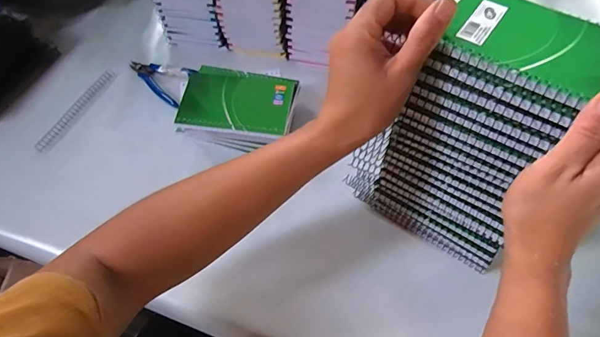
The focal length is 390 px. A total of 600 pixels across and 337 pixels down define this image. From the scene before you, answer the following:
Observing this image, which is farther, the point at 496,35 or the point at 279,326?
the point at 279,326

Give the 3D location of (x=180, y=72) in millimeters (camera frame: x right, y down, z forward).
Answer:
(-178, -142, 577)

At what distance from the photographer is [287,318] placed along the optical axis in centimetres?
39.3

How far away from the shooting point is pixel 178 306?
1.325 ft

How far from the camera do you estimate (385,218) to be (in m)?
0.445

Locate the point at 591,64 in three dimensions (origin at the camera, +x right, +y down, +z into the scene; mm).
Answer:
(190, -67, 273)

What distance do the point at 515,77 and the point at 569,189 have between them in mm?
79

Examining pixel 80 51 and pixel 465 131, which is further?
pixel 80 51

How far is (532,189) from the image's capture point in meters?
0.257

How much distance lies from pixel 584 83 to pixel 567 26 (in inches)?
2.35

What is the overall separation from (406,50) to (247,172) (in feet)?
0.467

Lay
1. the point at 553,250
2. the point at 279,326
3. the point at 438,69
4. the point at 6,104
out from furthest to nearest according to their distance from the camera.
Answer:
the point at 6,104, the point at 279,326, the point at 438,69, the point at 553,250

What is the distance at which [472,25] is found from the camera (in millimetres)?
297

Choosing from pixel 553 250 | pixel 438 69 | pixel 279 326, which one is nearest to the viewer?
pixel 553 250

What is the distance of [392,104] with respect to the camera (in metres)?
0.290

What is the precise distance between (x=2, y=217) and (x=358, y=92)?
487mm

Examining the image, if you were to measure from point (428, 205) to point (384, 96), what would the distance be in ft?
0.503

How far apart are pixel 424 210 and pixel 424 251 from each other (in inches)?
1.98

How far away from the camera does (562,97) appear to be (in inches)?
10.19

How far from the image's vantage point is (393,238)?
1.419 ft

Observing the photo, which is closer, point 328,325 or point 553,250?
point 553,250

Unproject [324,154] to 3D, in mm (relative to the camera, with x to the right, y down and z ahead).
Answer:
(18, -10, 299)

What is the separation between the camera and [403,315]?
1.305 ft
